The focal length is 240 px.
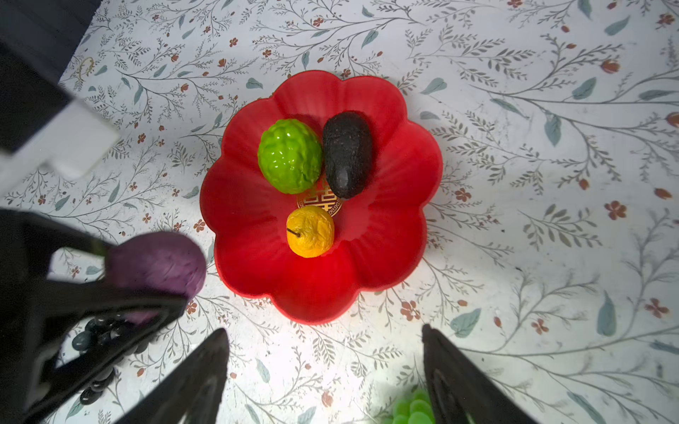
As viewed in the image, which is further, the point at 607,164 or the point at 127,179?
the point at 127,179

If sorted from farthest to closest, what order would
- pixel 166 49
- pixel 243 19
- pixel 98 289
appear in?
1. pixel 166 49
2. pixel 243 19
3. pixel 98 289

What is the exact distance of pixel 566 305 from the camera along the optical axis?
0.210 metres

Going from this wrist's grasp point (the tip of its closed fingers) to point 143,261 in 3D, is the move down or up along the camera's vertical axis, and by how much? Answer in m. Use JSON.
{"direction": "up", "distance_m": 0.018}

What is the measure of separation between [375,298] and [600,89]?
1.023ft

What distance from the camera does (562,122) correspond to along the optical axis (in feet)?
0.816

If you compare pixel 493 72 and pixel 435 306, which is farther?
pixel 493 72

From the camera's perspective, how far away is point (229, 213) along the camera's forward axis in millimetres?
280

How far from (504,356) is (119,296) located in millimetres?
292

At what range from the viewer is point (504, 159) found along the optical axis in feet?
0.830

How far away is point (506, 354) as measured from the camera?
8.31 inches

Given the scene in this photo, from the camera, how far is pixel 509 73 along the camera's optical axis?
0.275 meters

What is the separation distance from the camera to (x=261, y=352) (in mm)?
260

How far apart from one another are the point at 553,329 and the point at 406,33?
1.158ft

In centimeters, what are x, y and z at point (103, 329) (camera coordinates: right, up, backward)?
(-24.2, -12.4, -25.6)

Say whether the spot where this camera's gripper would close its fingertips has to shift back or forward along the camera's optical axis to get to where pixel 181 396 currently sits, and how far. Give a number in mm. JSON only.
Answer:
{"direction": "back", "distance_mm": 29}

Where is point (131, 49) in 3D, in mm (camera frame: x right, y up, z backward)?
(-378, 286, -458)

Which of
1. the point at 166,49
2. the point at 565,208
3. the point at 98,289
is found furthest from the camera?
the point at 166,49

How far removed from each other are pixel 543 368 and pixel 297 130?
298mm

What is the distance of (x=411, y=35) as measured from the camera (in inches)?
12.59

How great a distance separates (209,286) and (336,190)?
196 mm

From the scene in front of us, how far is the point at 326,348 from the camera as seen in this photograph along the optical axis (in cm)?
24.7

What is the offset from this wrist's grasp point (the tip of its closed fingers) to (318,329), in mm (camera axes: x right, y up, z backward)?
(-8, -72, -159)

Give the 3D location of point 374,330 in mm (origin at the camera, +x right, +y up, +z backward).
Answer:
(48, -117, -240)

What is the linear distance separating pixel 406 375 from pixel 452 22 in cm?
39.5

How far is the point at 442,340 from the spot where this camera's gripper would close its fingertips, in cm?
4.3
